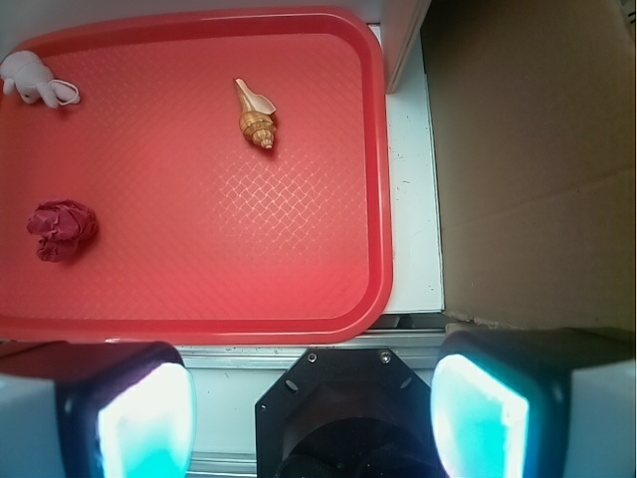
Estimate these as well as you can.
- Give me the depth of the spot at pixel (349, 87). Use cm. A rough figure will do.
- 31 centimeters
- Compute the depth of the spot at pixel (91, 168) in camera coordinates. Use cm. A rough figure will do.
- 31 centimeters
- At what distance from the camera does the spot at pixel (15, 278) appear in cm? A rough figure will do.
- 30 centimeters
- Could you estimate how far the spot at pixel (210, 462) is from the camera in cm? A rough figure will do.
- 30 centimeters
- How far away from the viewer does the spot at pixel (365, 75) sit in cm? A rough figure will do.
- 31 centimeters
